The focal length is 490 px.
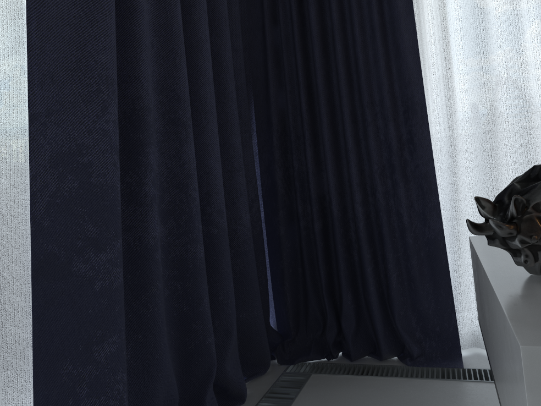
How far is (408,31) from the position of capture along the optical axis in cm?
177

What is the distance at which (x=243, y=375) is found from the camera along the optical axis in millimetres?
1780

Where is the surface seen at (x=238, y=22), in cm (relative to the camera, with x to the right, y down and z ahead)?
(-12, -70, 183)

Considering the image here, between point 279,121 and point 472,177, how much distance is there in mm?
771

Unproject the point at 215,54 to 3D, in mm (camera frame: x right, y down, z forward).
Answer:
(-190, -514, 1649)

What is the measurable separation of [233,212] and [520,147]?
41.7 inches

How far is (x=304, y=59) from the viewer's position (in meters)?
1.90

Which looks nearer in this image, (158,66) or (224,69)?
(158,66)

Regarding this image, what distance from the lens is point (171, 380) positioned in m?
1.29

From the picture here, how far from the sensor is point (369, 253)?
1834 mm

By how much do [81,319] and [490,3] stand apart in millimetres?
1722

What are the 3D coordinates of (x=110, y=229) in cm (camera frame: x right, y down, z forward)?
(-34, 6, 104)

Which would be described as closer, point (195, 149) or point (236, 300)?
point (195, 149)

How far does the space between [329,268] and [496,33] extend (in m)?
1.09

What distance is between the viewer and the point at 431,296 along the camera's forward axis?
1.81m

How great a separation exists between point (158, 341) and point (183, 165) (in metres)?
0.45

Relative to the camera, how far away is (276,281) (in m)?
2.00

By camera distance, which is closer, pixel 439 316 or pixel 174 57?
pixel 174 57

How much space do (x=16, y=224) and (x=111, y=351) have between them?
0.33 metres

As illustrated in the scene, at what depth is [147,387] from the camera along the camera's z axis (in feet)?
3.99

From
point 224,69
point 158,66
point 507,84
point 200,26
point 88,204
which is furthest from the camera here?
point 507,84

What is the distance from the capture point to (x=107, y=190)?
1.03 metres

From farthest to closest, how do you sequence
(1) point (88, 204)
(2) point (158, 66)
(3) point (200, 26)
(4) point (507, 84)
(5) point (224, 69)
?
(4) point (507, 84), (5) point (224, 69), (3) point (200, 26), (2) point (158, 66), (1) point (88, 204)
